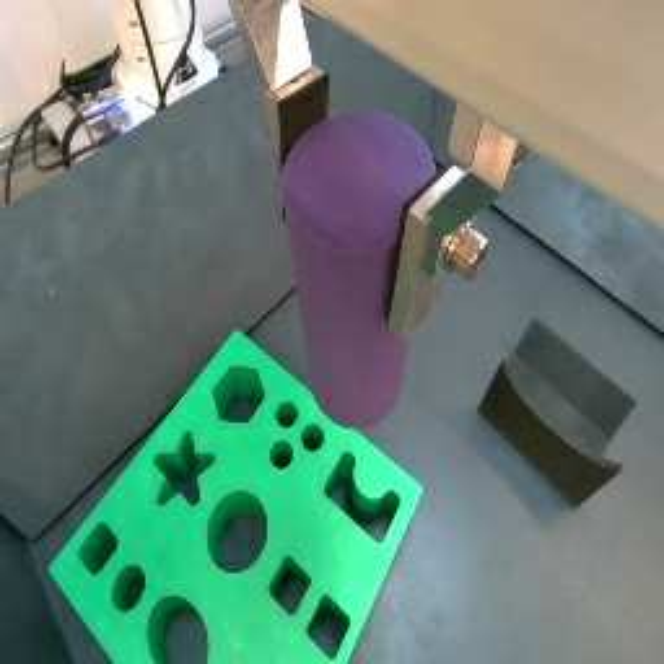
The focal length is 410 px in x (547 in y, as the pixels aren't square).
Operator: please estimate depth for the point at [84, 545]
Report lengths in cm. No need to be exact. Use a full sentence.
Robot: The camera's distance to the point at [84, 545] comes out to 34 centimetres.
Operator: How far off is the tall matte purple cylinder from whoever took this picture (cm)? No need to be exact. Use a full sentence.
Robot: From the look of it, the tall matte purple cylinder is 12 centimetres from the camera.
